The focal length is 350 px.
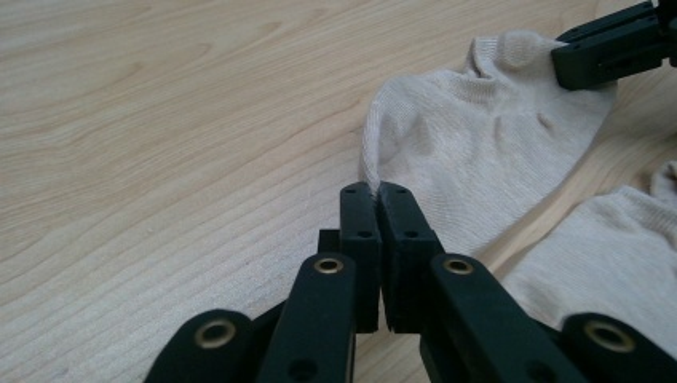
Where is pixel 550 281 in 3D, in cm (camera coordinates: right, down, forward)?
(6.7, 2.9, 10.9)

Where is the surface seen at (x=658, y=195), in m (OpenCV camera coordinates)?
(0.145, 0.002, 0.155)

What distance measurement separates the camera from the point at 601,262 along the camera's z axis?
0.442ft

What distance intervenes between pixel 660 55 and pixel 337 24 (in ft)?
0.571

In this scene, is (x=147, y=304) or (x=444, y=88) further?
(x=444, y=88)

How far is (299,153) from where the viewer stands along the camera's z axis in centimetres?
16.8

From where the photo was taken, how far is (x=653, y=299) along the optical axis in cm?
12.9

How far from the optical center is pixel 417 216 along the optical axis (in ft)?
0.285

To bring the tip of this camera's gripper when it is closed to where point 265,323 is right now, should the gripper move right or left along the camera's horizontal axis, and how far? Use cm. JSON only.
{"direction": "left", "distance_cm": 2.4}

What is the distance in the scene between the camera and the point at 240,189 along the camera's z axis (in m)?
0.154

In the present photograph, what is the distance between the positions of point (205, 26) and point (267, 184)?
0.458ft

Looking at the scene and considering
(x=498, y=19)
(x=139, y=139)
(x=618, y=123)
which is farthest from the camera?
(x=498, y=19)

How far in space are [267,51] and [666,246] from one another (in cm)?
22.2

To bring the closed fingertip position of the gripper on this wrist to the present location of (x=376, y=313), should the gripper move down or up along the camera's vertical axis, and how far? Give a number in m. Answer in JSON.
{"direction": "down", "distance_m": 0.021}

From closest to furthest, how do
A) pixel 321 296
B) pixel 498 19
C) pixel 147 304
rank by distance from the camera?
pixel 321 296, pixel 147 304, pixel 498 19

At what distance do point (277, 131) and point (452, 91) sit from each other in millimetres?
90

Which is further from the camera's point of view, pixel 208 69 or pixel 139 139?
pixel 208 69

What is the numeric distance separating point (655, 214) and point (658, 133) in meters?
0.075

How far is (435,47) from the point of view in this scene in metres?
0.226

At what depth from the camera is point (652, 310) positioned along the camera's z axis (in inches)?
5.00

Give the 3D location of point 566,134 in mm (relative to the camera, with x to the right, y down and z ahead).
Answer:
(116, -28, 174)

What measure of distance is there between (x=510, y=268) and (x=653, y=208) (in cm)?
7.0

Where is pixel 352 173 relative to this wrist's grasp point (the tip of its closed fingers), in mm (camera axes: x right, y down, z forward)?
(-4, -15, 50)

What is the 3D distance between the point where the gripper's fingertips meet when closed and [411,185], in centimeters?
3.2

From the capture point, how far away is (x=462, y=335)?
5.6cm

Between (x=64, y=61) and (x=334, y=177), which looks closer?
(x=334, y=177)

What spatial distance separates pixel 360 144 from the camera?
6.82 inches
